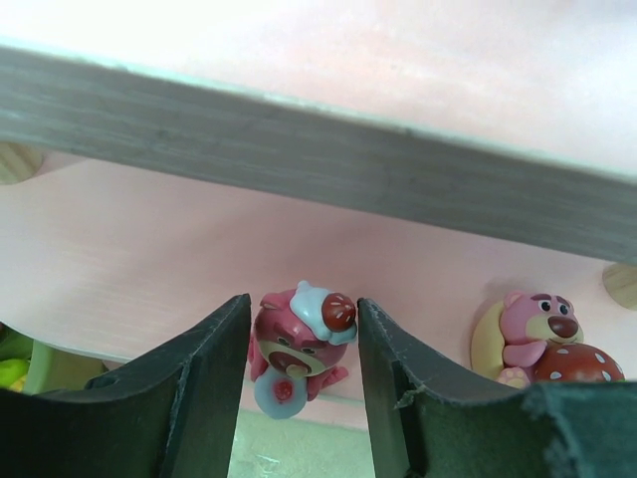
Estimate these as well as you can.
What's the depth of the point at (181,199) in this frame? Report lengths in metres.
Roughly 0.215 metres
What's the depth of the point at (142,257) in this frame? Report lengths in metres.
Roughly 0.196 metres
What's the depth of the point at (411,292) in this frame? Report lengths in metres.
Roughly 0.210 metres
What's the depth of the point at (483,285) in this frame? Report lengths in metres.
Roughly 0.219 metres
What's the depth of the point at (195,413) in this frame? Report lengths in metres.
Roughly 0.083 metres
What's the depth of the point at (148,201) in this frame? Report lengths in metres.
Roughly 0.211 metres
